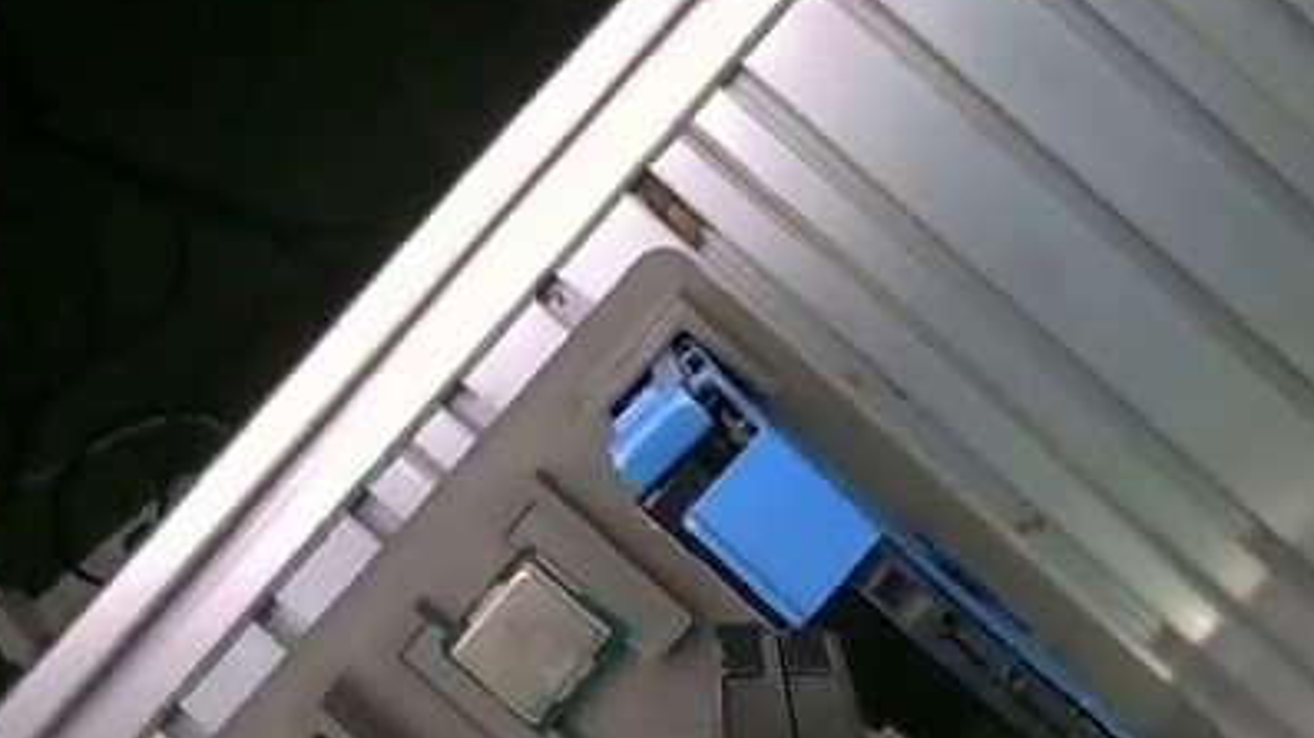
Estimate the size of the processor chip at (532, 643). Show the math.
Physical size: about 3.5 cm
Edges: (480, 598), (580, 684)
Size in the image = sqrt((580 - 480)^2 + (684 - 598)^2) = 132 px
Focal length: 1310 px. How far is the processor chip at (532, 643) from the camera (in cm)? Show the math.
Depth = focal length * physical size / size in the image = 1310 * 3.5 / 132 = 34.7 cm
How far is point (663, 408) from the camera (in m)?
0.208
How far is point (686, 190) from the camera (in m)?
0.374
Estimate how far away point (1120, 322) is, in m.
0.376
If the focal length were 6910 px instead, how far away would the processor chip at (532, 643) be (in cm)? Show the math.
Depth = focal length * physical size / size in the image = 6910 * 3.5 / 132 = 183.2 cm
